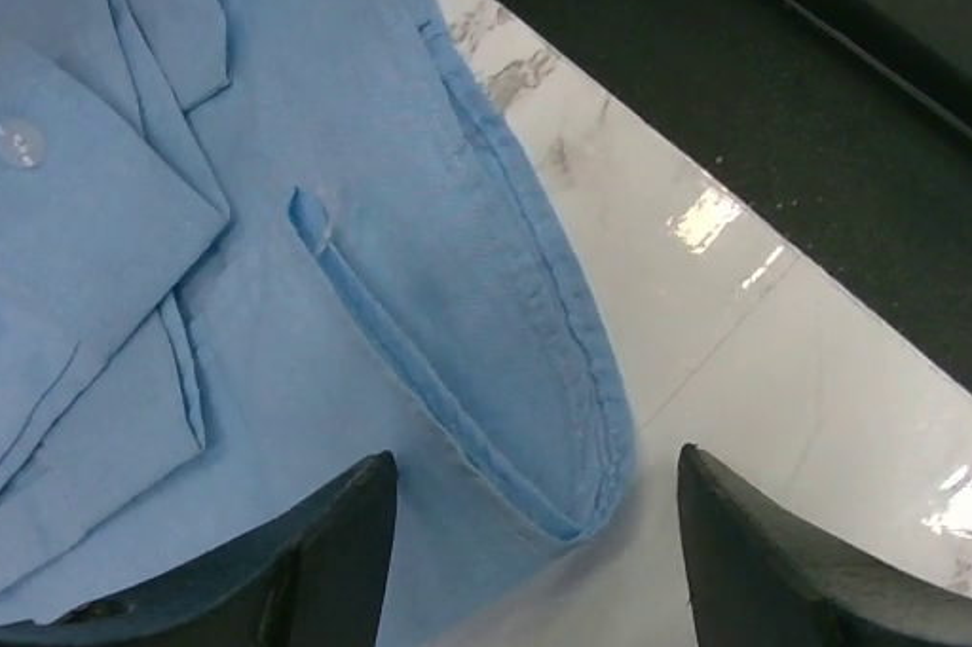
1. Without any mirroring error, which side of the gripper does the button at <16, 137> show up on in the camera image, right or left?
Left
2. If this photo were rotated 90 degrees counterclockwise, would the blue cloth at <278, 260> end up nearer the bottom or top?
Bottom
